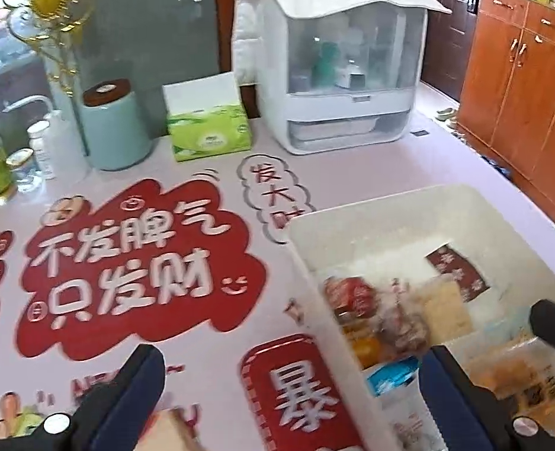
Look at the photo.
Say the depth of the mint canister at (x=112, y=124). Answer in cm. Answer in JSON.
Answer: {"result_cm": 51.9}
Guess how far the white lidded organiser at (x=337, y=71) is from the lens. Answer in cm. Answer in JSON.
Answer: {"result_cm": 51.0}
Along the viewing direction, how far away is the green tissue box at (x=207, y=130)? Answer in cm. Answer in JSON.
Answer: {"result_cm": 55.7}
